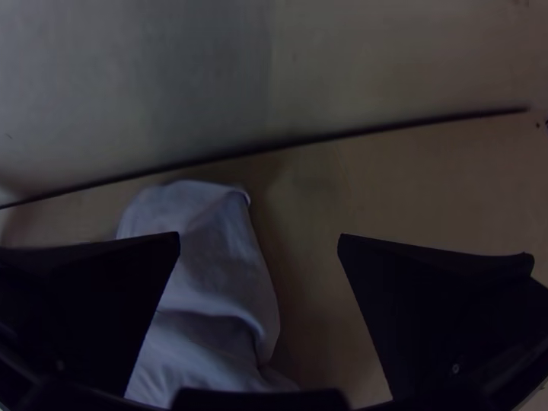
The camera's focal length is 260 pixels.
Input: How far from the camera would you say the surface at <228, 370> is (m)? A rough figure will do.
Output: 0.16
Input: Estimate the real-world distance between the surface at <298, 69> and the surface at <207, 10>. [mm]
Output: 77
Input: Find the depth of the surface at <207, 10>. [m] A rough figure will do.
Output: 0.11
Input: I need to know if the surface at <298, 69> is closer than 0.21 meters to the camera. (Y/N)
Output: Y
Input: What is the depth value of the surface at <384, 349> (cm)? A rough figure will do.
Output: 8
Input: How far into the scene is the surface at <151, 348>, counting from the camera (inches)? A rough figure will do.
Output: 7
